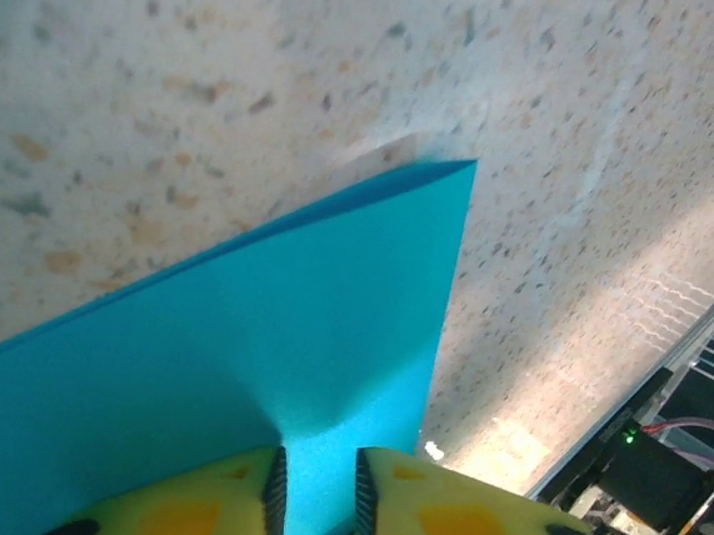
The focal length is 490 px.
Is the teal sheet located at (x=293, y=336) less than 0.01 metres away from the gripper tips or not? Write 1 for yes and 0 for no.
0
